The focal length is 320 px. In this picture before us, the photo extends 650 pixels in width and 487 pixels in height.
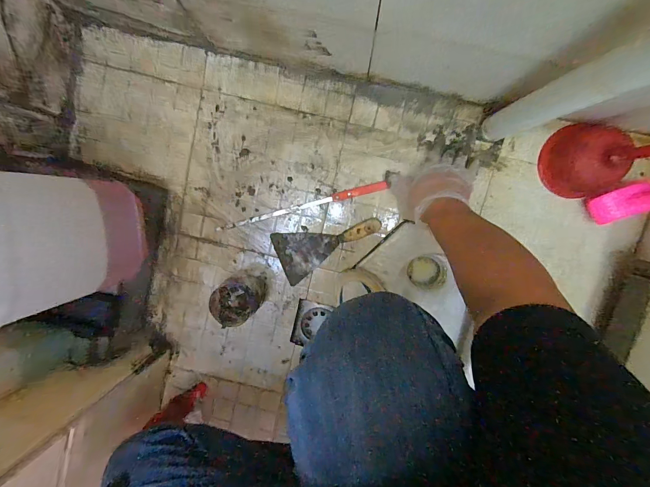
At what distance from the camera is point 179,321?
70.3cm

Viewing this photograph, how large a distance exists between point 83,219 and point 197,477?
0.411 meters

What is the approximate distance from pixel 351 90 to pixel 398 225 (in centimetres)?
27.5

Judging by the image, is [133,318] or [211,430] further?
[133,318]

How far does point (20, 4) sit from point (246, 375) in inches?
30.32

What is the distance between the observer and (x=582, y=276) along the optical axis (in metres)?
0.616

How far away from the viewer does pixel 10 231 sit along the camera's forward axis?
327mm

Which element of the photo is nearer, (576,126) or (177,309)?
(576,126)

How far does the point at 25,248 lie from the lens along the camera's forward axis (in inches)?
13.57

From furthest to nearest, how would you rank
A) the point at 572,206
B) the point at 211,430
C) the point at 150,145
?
the point at 150,145 → the point at 572,206 → the point at 211,430

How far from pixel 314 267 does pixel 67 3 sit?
2.146 ft

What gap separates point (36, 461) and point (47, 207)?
33.3cm

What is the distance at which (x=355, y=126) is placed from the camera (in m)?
0.629

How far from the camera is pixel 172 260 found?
68.9 centimetres

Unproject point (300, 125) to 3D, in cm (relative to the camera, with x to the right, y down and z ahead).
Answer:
(-4.9, -23.2, 63.7)

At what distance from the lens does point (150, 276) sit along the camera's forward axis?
2.213ft

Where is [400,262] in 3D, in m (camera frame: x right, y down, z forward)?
(0.157, 0.039, 0.671)

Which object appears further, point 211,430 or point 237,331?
point 237,331

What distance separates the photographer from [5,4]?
509 mm

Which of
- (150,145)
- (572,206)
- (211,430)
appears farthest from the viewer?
(150,145)

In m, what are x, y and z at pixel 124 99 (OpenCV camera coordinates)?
(-0.401, -0.288, 0.648)

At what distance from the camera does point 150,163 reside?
66.7cm

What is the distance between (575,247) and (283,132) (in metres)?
0.603
